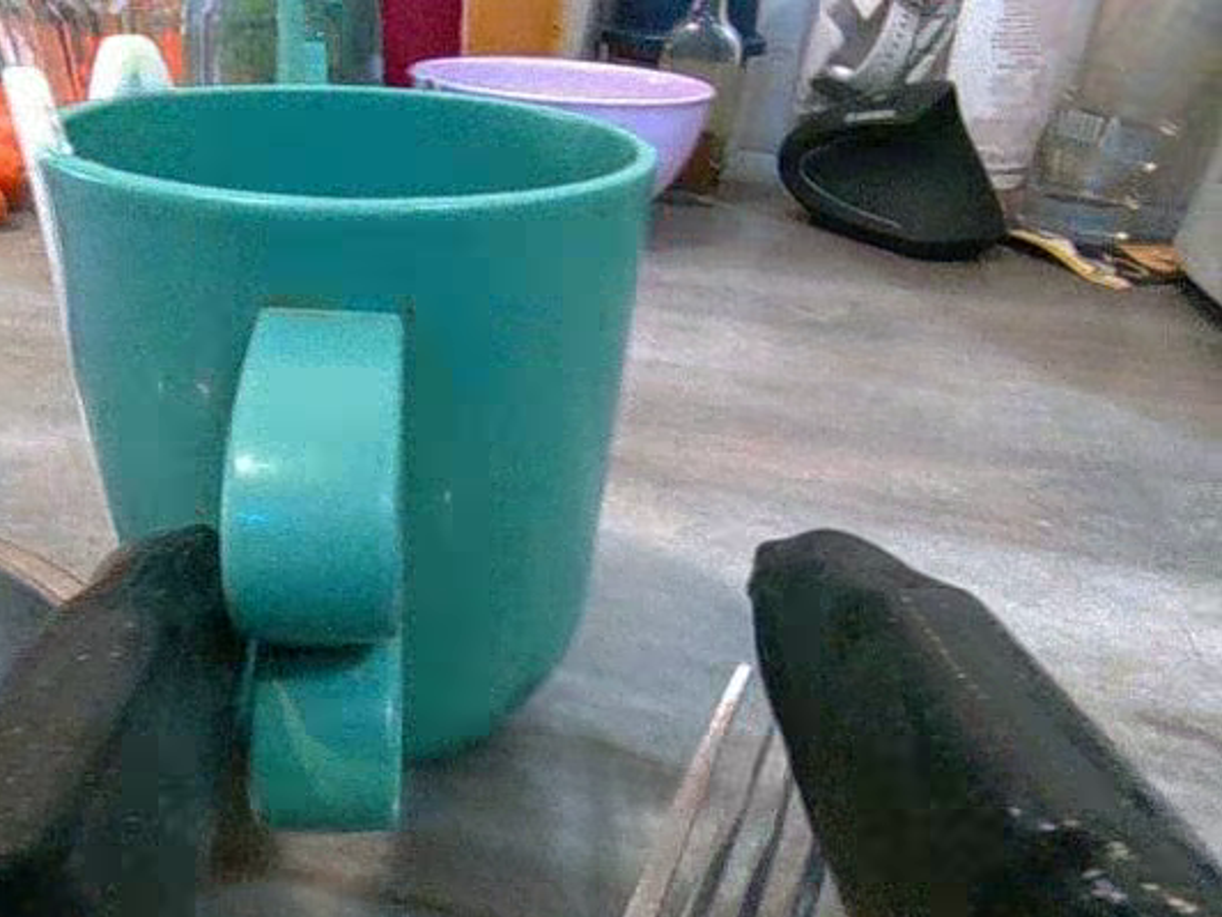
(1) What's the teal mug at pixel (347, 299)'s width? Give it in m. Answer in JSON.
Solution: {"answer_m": 0.068}
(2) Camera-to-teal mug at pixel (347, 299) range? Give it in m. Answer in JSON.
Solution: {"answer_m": 0.094}
